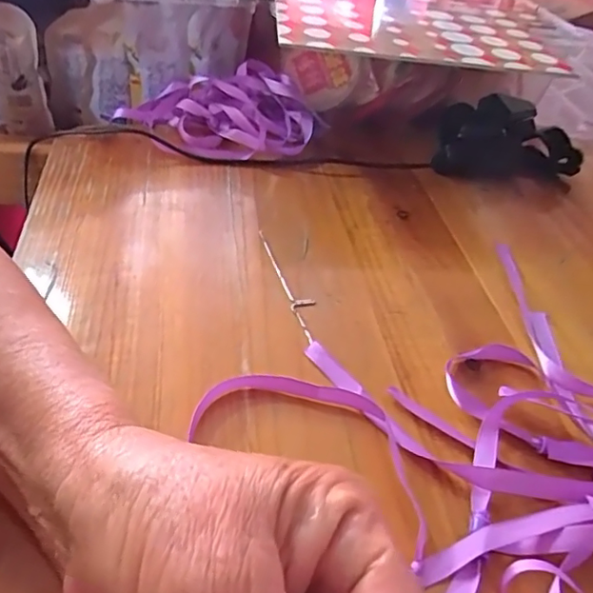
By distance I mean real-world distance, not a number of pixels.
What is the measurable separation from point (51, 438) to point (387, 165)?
1.223 feet

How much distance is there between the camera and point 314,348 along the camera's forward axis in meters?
0.308

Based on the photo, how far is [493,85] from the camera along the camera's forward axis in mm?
580

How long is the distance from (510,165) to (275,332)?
1.003 feet

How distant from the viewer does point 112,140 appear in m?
0.467

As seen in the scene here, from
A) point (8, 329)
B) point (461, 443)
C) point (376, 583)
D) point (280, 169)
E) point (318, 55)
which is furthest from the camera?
point (318, 55)

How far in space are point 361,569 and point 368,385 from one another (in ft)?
0.546

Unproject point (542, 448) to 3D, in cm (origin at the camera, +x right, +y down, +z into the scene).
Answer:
(12.1, 7.5, 27.3)

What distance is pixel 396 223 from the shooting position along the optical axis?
1.364 ft

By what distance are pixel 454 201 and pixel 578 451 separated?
24.3 centimetres

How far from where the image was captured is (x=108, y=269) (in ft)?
1.127

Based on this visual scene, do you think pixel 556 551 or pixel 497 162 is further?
pixel 497 162

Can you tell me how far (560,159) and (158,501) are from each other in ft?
1.575

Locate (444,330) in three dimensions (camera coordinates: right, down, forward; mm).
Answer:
(89, 21, 334)

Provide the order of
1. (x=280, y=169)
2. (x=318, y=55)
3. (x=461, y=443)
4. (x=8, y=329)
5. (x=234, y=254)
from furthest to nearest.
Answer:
(x=318, y=55) > (x=280, y=169) > (x=234, y=254) > (x=461, y=443) > (x=8, y=329)

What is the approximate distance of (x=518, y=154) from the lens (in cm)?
49.3

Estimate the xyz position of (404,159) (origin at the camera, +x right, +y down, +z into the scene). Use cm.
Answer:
(9.1, -11.7, 46.9)

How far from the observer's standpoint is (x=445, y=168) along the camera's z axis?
1.577ft

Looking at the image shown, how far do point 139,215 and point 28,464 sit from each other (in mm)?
245

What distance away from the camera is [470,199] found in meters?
0.464

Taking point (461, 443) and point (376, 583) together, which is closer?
point (376, 583)

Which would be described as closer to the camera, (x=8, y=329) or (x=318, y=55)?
(x=8, y=329)

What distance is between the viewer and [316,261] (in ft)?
1.231
